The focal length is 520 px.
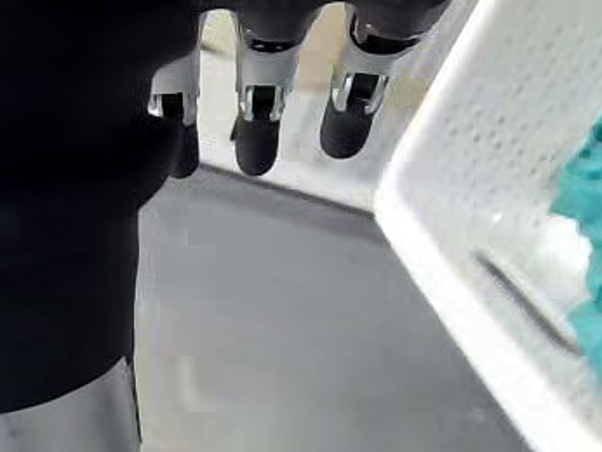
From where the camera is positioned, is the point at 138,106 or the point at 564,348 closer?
the point at 138,106

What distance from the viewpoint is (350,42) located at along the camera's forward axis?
0.490 ft

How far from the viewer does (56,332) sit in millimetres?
54

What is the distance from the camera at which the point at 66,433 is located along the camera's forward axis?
0.188 feet

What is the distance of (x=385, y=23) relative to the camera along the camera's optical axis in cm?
11.8

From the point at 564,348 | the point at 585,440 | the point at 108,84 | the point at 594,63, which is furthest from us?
the point at 594,63

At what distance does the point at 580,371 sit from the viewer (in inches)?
11.12

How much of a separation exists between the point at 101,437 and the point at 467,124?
0.368m

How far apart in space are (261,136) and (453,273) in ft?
0.727

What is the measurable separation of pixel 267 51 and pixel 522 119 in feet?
0.972

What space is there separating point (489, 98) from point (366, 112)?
243 millimetres

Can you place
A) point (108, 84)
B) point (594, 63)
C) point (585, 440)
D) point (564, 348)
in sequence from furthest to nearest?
point (594, 63) > point (564, 348) > point (585, 440) > point (108, 84)

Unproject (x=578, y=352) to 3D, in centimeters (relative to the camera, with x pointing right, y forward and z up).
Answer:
(14.1, 29.9, -6.7)

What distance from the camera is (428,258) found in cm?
37.2

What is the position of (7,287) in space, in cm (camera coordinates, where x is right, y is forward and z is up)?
(-3.0, 4.9, -0.6)

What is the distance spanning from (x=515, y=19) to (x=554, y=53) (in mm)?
34

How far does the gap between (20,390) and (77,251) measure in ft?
0.058

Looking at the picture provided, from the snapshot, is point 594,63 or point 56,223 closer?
point 56,223

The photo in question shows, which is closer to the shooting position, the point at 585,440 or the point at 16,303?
the point at 16,303

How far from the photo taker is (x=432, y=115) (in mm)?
386

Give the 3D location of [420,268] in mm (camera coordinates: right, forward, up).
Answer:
(78, 375, -30)

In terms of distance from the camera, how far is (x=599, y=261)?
0.349 meters

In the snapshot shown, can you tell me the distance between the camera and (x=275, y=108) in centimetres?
16.7
